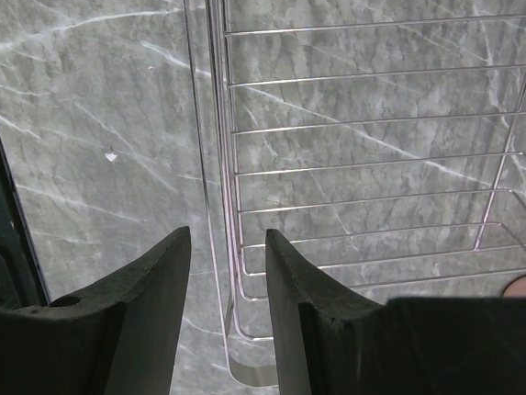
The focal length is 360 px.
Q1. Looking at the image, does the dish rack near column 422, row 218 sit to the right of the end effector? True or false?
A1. true

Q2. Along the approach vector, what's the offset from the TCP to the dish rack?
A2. 10.1 centimetres

